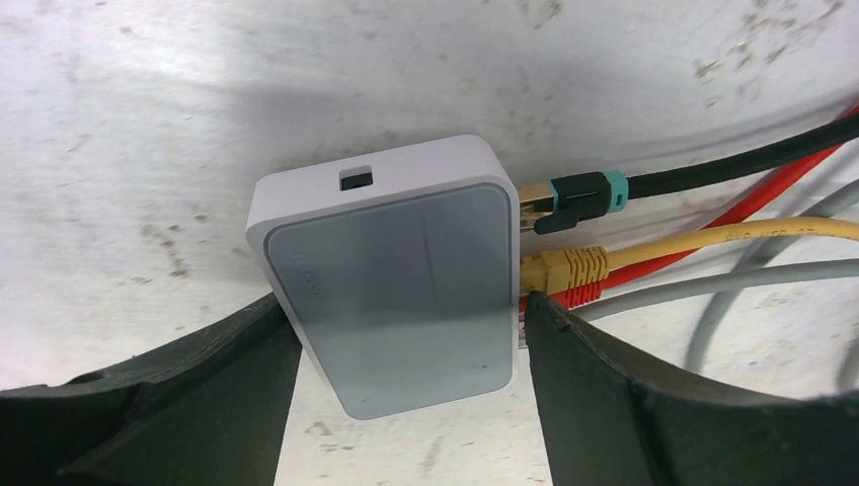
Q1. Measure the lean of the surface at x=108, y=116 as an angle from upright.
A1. 90°

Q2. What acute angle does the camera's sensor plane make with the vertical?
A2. 51°

